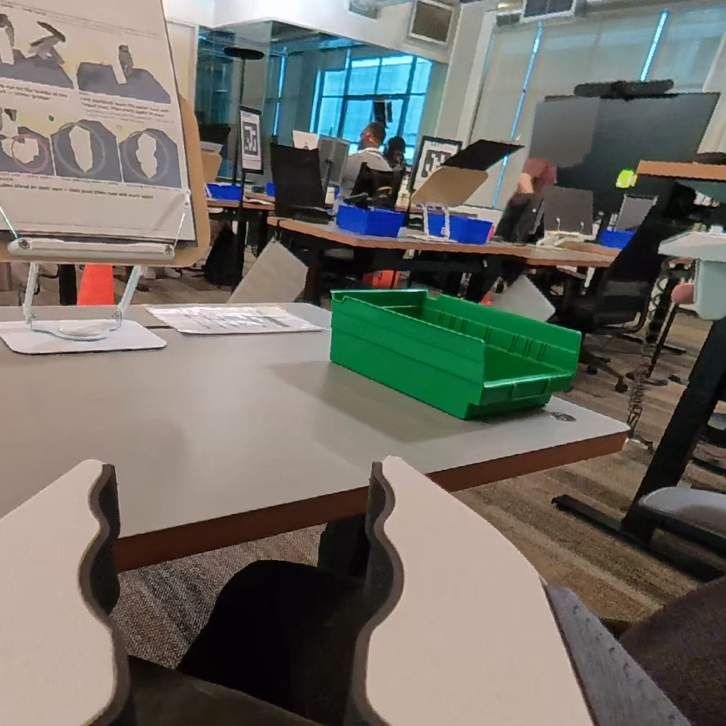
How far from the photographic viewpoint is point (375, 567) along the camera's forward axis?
10.0 centimetres

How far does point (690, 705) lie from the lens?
24.1 cm

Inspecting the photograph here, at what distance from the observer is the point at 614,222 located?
5869 millimetres

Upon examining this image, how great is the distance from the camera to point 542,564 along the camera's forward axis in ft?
6.13

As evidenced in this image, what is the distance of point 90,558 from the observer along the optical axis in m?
0.09

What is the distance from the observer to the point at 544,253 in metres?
3.71

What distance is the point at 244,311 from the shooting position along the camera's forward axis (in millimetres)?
1231

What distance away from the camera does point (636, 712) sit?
7.1 centimetres

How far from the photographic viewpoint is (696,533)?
55.3 centimetres
